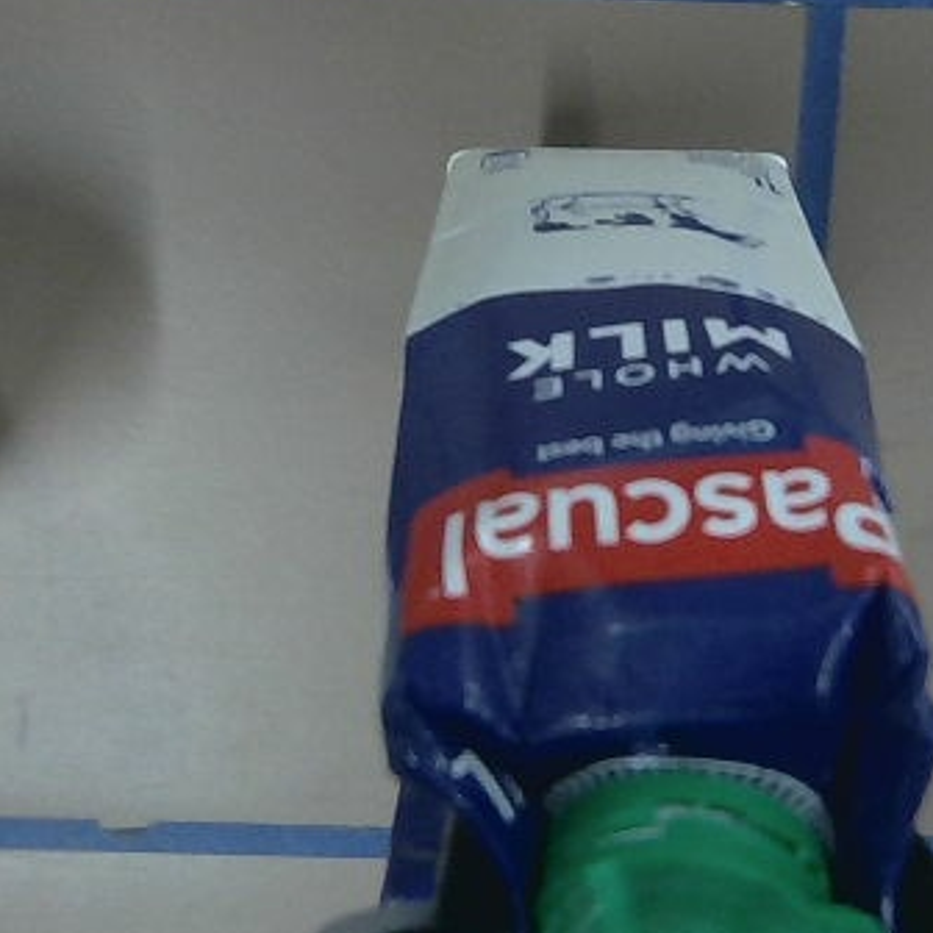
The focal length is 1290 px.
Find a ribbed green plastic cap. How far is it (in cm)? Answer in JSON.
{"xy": [690, 923], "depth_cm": 12.0}
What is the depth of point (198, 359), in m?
0.34
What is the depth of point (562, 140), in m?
0.33
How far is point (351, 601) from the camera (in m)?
0.35
